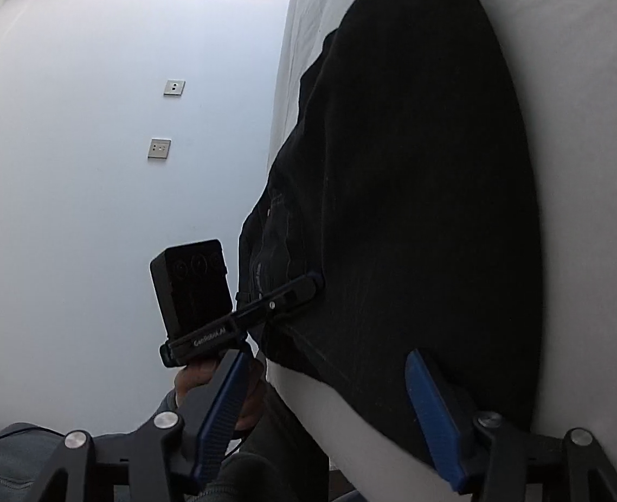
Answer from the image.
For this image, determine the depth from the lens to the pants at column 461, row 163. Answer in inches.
3.8 inches
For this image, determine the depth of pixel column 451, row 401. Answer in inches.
3.1 inches
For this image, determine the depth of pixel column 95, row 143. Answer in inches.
47.4 inches
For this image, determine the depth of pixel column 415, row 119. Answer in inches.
4.5 inches
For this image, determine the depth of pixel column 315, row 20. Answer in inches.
14.9 inches
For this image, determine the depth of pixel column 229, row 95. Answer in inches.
54.4 inches
